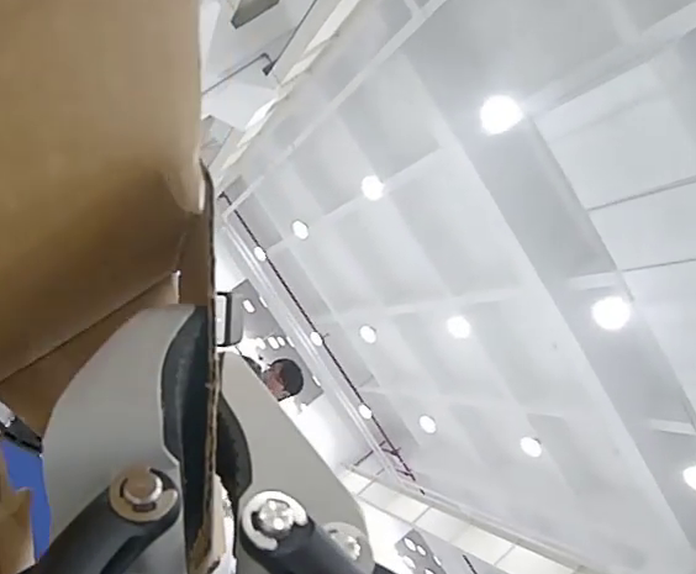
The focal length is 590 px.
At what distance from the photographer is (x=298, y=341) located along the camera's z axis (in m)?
7.56

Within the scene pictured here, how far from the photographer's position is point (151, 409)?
0.316 feet

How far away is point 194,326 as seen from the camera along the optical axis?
0.384 ft

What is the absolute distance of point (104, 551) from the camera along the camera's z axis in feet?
0.23

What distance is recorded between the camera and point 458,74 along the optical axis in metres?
4.04

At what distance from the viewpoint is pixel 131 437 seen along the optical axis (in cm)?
9.2

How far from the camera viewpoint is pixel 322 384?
7720mm

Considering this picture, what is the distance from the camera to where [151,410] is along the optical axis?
9.6 cm

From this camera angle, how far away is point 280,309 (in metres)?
7.53
